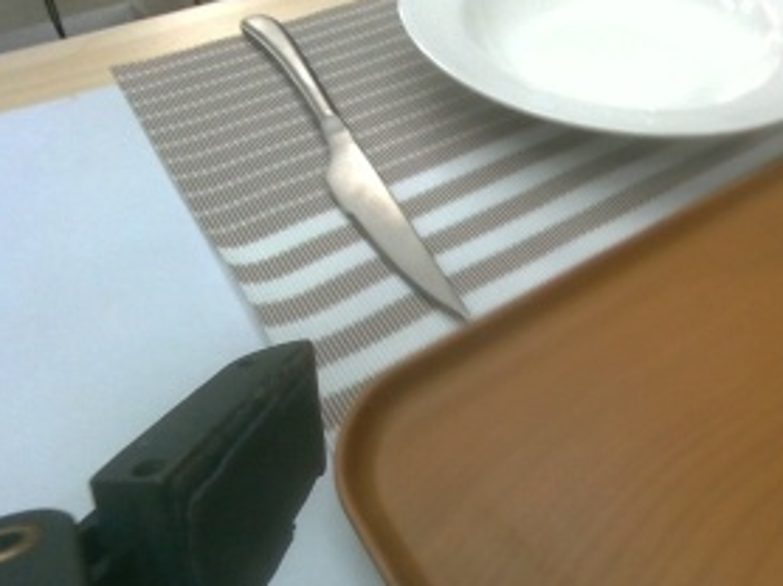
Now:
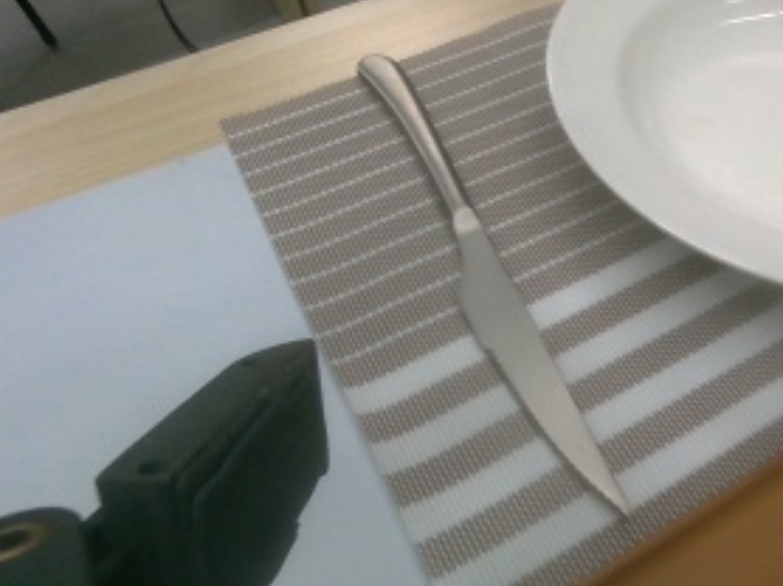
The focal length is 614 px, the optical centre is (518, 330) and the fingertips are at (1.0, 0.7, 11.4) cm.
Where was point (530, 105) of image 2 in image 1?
[395, 49]
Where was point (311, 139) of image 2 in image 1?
[196, 78]
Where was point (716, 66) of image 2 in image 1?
[549, 9]
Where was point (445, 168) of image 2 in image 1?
[317, 92]
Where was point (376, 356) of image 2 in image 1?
[250, 227]
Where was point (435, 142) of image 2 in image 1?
[309, 75]
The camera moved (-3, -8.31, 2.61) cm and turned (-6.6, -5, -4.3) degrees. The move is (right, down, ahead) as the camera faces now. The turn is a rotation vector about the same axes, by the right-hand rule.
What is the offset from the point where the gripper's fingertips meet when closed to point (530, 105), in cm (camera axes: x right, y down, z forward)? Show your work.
In image 1: (395, 49)
Lens distortion: small
With the camera's turn undone = (395, 49) rotated by (6.6, 5, 4.3) degrees = (469, -44)
Shift in y = -44 - 105 = -149 px
Pixels from centre = -44 - 330 = -374 px
Depth = (focal length × move down - pixels from centre × move ahead) / shift = (614 × (-8.31) - (-374) × 2.61) / (-149) = (-5102.34 - (-976.14)) / (-149) = -4126.2 / (-149) = 27.7 cm
Right of the camera = (x - centre x) × depth / focal length = (530 - 518) × 27.7 / 614 = 0.5 cm
Down from the camera = (y - centre y) × depth / focal length = (105 - 330) × 27.7 / 614 = -10.2 cm
From the fingertips = (right, down, depth) - fingertips = (0.5, -10.2, 27.7) - (1.0, 0.7, 11.4) = (-0.5, -10.9, 16.3) cm
Between the fingers? no
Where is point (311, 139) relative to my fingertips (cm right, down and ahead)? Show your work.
In image 1: (196, 78)
Lens distortion: small
With the camera's turn undone = (196, 78) rotated by (6.6, 5, 4.3) degrees = (268, -19)
Shift in y = -19 - 139 = -158 px
Pixels from centre = -19 - 330 = -349 px
Depth = (focal length × move down - pixels from centre × move ahead) / shift = (614 × (-8.31) - (-349) × 2.61) / (-158) = (-5102.34 - (-910.89)) / (-158) = -4191.45 / (-158) = 26.5 cm
Right of the camera = (x - centre x) × depth / focal length = (311 - 518) × 26.5 / 614 = -8.9 cm
Down from the camera = (y - centre y) × depth / focal length = (139 - 330) × 26.5 / 614 = -8.2 cm
From the fingertips = (right, down, depth) - fingertips = (-8.9, -8.2, 26.5) - (1.0, 0.7, 11.4) = (-9.9, -8.9, 15.1) cm
Between the fingers? no
